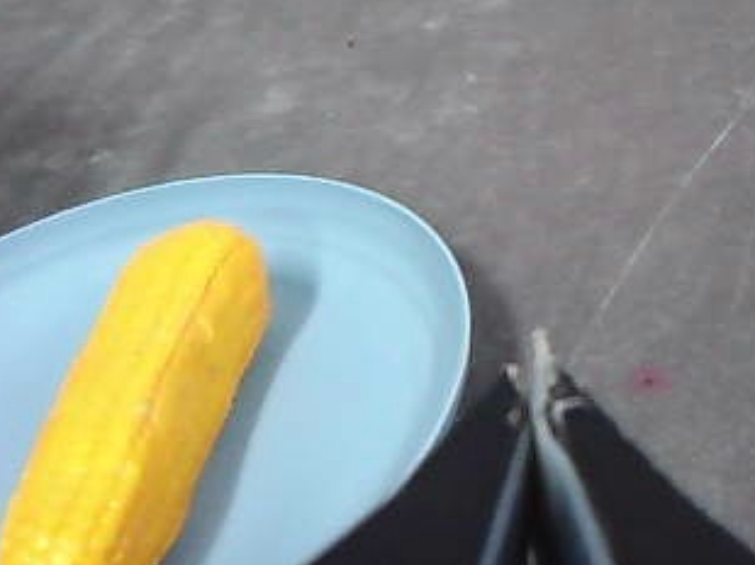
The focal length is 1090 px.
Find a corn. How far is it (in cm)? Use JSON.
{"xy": [103, 498], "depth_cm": 24.9}
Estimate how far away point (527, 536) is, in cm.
11.5
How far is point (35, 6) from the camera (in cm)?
61.9
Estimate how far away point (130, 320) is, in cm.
29.5
